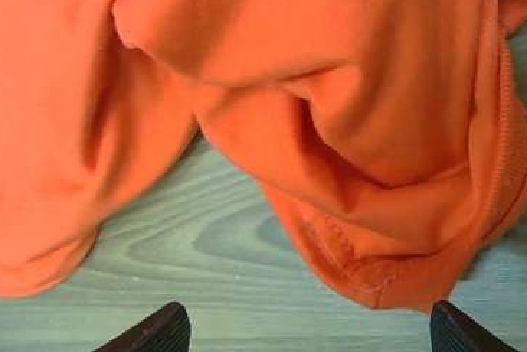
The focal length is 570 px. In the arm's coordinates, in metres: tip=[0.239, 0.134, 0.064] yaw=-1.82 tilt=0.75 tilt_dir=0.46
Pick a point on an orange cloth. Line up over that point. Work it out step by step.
Orange cloth: pixel (272, 26)
Going straight down, the gripper lands at: (366, 272)
Offset right in the image ≈ -0.005 m
Offset up in the image ≈ 0.071 m
Image right, in the arm's axes = (cos(yaw), sin(yaw)) = (cos(-1.82), sin(-1.82)) = (-0.247, -0.969)
Image up, in the arm's axes = (-sin(yaw), cos(yaw)) = (0.969, -0.247)
Move = offset right × image right + offset up × image up = -0.005 × (-0.247, -0.969) + 0.071 × (0.969, -0.247) = (0.070, -0.013) m
Goal = tip + move = (0.239, 0.134) + (0.070, -0.013) = (0.309, 0.121) m
Length of the move = √(0.070² + (-0.013)²) = 0.071 m
Lined up to begin with (within 0.02 m)? 0.071 ≥ 0.02, so no
